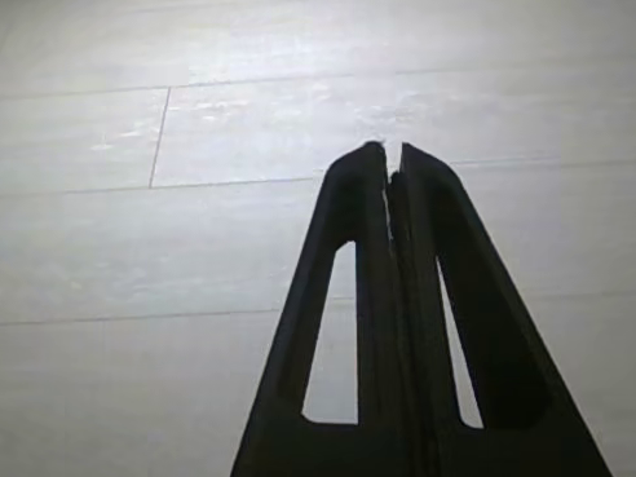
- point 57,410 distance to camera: 86 cm
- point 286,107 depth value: 112 cm
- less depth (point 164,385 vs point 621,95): point 164,385
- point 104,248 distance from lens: 99 cm
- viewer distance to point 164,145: 109 cm
